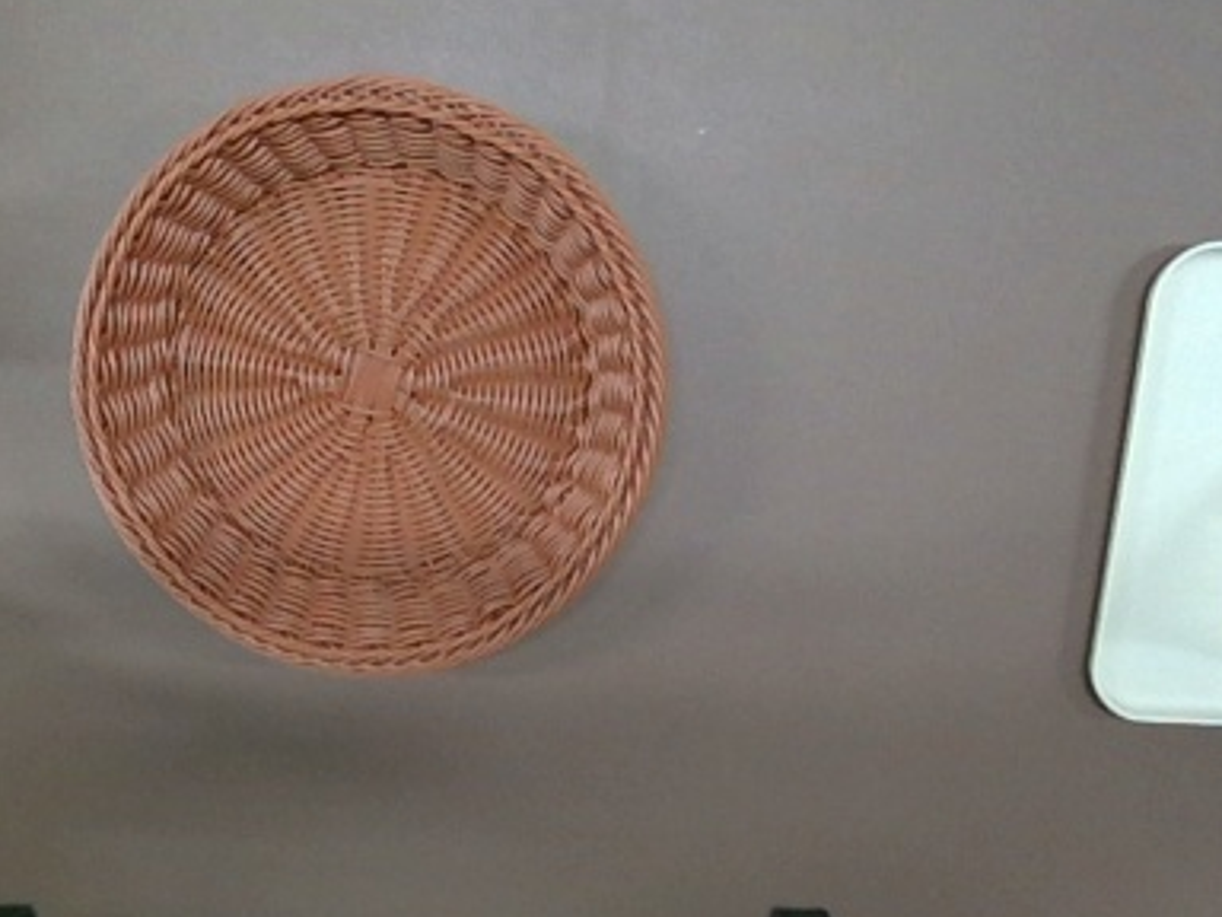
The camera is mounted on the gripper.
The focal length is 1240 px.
**Set the gripper width for the basket at <373, 358>: how wide is it in metres? Tell me briefly.**
About 0.289 m across.

**Can you tell how far the basket at <373, 358> is from the camera in metres? Tell me briefly.**
Maybe 0.645 m.

